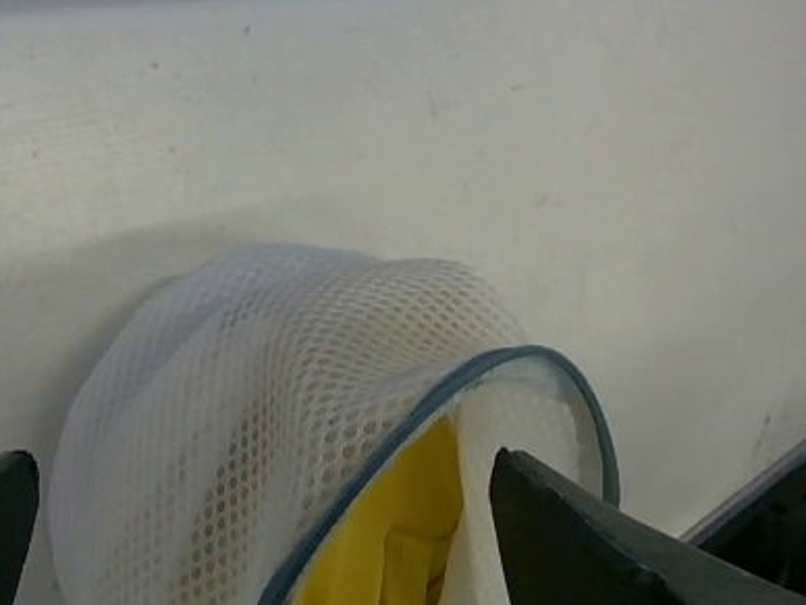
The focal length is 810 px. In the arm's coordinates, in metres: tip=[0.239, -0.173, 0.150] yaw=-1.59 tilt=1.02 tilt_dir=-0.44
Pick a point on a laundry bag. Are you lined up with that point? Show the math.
Laundry bag: pixel (275, 381)
Where the gripper would land, going straight down: (46, 407)
Offset right in the picture ~ 0.025 m
Offset up in the picture ~ 0.010 m
Picture right, in the arm's axes = (cos(yaw), sin(yaw)) = (cos(-1.59), sin(-1.59)) = (-0.019, -1.000)
Picture up, in the arm's axes = (-sin(yaw), cos(yaw)) = (1.000, -0.019)
Move = offset right * picture right + offset up * picture up = 0.025 * (-0.019, -1.000) + 0.010 * (1.000, -0.019) = (0.010, -0.025) m
New position = tip + move = (0.239, -0.173) + (0.010, -0.025) = (0.249, -0.198) m
Distance to move = sqrt(0.010**2 + (-0.025)**2) = 0.027 m
Lined up (within 0.02 m)? 0.027 >= 0.02, so no
